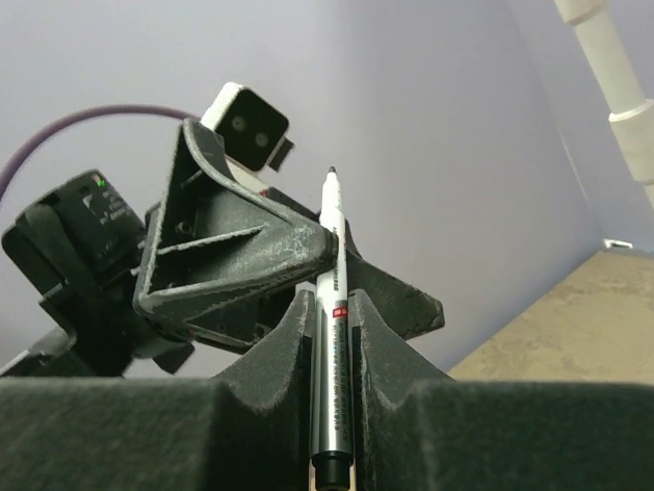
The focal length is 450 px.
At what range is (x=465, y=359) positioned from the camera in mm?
742

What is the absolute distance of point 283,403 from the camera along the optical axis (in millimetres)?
65

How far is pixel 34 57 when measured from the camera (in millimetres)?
559

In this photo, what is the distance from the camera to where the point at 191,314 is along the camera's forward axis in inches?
7.11

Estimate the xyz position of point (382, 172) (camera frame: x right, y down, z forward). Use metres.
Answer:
(0.086, -0.113, 0.700)

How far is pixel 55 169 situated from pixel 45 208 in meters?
0.390

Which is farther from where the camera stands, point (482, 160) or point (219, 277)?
point (482, 160)

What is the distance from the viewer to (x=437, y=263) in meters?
0.745

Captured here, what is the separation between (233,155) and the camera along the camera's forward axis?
0.280 metres

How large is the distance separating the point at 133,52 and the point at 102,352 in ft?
1.491

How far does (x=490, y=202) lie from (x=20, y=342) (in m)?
0.726

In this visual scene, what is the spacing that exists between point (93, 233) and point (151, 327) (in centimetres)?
6.2

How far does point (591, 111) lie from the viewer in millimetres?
696

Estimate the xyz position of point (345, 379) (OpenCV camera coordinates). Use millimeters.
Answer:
(5, 33, 110)

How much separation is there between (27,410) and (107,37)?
25.96 inches

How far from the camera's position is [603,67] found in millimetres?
353

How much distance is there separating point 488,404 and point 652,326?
2.297ft

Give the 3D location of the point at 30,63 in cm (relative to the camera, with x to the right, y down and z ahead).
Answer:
(-36.3, -22.2, 55.9)

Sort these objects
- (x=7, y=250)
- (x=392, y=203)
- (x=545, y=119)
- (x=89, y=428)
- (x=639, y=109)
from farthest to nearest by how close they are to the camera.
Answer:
(x=545, y=119), (x=392, y=203), (x=639, y=109), (x=7, y=250), (x=89, y=428)

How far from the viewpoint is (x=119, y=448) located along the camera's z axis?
3.2cm

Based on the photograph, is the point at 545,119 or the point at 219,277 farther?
the point at 545,119

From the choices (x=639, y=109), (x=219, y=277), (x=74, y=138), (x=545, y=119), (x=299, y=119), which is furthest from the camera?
(x=545, y=119)

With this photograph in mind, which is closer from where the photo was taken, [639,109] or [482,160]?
[639,109]
